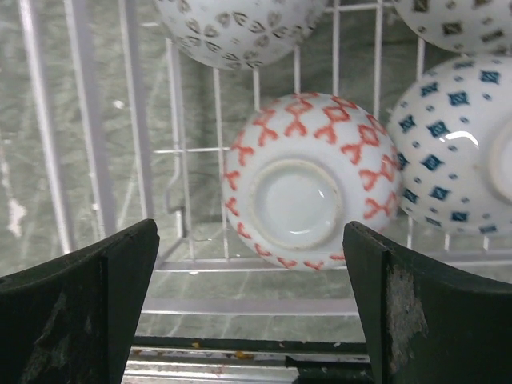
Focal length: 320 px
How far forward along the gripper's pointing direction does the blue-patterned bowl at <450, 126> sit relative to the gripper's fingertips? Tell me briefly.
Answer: About 5.0 cm.
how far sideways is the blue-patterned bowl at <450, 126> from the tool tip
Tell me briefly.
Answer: About 10.4 cm right, I think.
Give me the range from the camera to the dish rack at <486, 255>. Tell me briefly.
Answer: Maybe 22.0 cm.
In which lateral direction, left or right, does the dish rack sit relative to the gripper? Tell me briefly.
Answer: The dish rack? right.
